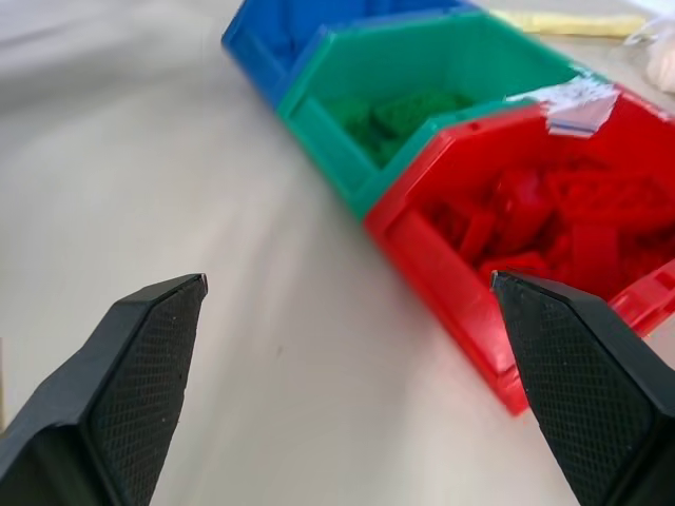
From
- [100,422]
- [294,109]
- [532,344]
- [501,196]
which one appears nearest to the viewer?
[100,422]

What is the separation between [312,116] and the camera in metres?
0.27

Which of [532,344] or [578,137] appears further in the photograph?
[578,137]

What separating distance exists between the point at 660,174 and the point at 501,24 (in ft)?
0.50

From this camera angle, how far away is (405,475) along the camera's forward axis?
17.6cm

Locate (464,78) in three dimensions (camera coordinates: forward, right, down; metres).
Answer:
(0.336, 0.108, -0.142)

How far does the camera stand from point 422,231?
0.21 metres

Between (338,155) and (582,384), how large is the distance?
20.6 centimetres

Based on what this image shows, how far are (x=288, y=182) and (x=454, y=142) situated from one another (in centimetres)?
13.0

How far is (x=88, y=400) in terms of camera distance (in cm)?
5.3

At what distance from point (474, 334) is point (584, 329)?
126 millimetres

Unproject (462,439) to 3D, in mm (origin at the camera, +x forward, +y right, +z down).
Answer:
(187, 59, 85)

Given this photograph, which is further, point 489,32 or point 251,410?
point 489,32

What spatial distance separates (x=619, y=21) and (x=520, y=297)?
58.4 cm

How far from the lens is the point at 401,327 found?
222 mm

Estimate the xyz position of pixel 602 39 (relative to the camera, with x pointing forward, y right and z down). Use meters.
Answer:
(0.501, 0.330, -0.261)

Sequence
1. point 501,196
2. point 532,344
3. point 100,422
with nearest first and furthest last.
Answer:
point 100,422 → point 532,344 → point 501,196

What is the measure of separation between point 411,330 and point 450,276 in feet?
0.13

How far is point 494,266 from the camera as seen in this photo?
0.21 metres

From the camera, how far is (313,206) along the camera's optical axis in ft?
0.92

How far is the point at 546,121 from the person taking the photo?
232 mm

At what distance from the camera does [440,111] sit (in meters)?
0.32

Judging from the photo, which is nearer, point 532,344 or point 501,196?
point 532,344
